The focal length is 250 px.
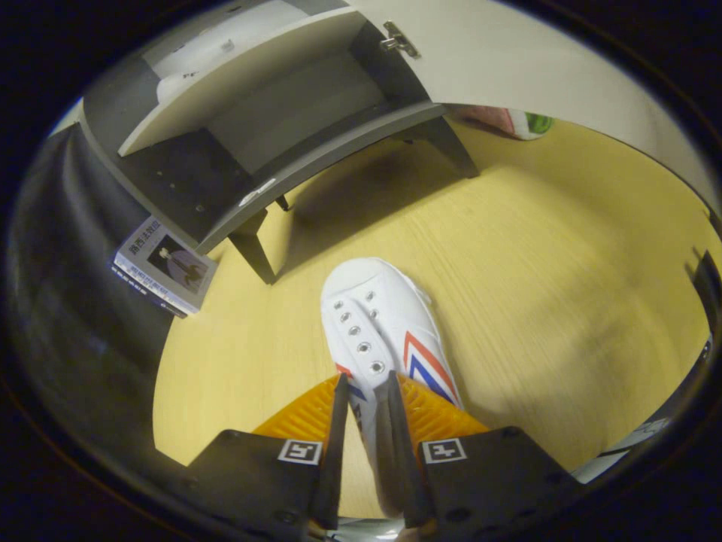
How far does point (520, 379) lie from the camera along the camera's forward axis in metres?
0.127

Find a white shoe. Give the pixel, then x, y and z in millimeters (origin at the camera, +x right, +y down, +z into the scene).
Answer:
(379, 331), at (12, 47, 164)

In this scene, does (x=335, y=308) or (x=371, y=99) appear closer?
(x=335, y=308)

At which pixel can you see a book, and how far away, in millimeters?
(166, 266), 437 millimeters

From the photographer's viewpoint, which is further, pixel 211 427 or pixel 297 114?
pixel 297 114

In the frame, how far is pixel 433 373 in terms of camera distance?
0.129m

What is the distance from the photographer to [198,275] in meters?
0.519

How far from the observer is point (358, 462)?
13.6cm

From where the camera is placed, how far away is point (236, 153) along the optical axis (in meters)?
0.444

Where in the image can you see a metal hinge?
[400, 39]

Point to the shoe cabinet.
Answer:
(262,135)

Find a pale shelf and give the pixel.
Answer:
(240, 75)

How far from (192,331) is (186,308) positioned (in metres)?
0.078

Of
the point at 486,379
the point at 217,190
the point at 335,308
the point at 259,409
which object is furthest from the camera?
the point at 217,190

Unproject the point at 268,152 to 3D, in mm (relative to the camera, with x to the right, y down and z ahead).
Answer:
(-208, -304, 463)

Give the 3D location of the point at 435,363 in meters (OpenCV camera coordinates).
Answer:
(0.045, 0.064, 0.134)

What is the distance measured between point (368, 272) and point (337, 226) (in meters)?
0.171

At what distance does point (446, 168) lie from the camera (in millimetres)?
314

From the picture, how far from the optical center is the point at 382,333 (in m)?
0.161

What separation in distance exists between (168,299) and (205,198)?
32.6cm

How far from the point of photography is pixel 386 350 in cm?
14.8

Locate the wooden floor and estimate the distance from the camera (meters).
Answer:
(548, 286), 0.154 meters

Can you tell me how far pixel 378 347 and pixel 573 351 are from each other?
14.3cm
